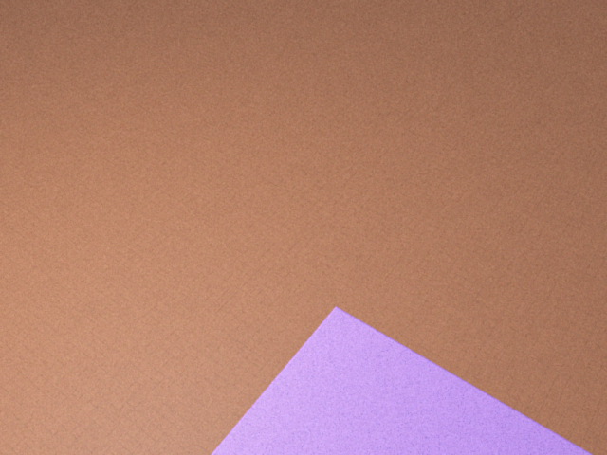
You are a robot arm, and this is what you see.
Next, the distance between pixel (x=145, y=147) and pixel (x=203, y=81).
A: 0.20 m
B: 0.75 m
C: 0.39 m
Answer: C
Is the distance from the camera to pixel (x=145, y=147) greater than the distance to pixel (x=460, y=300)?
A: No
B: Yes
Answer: B
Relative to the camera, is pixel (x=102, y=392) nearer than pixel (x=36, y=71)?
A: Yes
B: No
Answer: A
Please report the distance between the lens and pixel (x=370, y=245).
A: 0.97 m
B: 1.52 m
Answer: B
